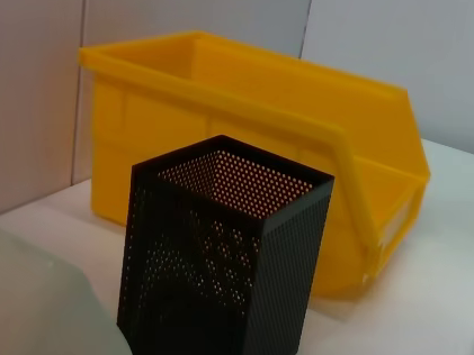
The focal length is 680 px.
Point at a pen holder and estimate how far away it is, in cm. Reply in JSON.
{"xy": [226, 216], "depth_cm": 29.5}
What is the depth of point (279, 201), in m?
0.36
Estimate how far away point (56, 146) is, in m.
0.50
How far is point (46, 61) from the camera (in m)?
0.46
